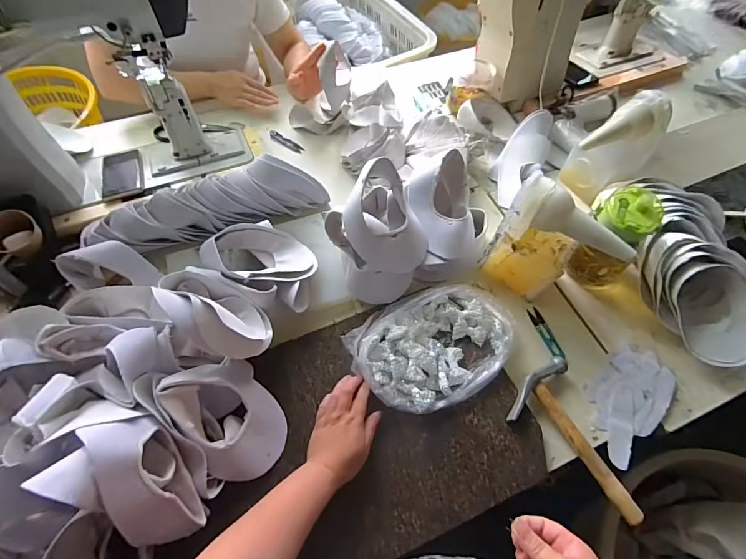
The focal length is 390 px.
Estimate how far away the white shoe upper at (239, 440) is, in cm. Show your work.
Opposite edges: (181, 371), (260, 477)
Physical size ~ 18.3 cm
Size in pixels = sqrt((260 - 181)**2 + (477 - 371)**2) = 132 px
Distance = focal length * physical size / size in pixels = 390 * 18.3 / 132 = 54.1 cm
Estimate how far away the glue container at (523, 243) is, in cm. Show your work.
Opposite edges: (564, 188), (509, 289)
Physical size ~ 19.1 cm
Size in pixels = sqrt((564 - 509)**2 + (289 - 188)**2) = 115 px
Distance = focal length * physical size / size in pixels = 390 * 19.1 / 115 = 64.8 cm
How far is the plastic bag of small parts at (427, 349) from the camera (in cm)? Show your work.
Opposite edges: (356, 374), (506, 312)
Physical size ~ 26.4 cm
Size in pixels = sqrt((506 - 356)**2 + (374 - 312)**2) = 162 px
Distance = focal length * physical size / size in pixels = 390 * 26.4 / 162 = 63.6 cm
